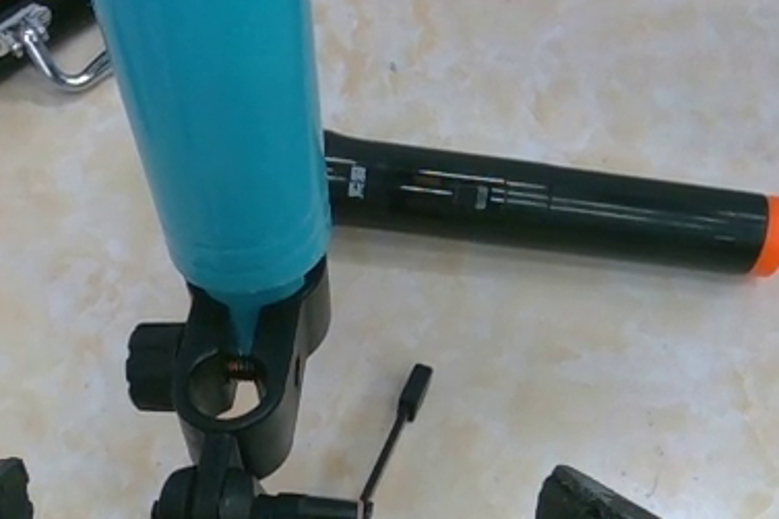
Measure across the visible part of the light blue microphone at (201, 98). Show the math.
True size ≈ 2.9 cm
Opposite edges: (130, 119), (312, 66)
Size in the image = √((312 - 130)² + (119 - 66)²) = 190 px
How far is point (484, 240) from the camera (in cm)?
37.5
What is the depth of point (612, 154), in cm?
40.2
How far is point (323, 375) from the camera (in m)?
0.370
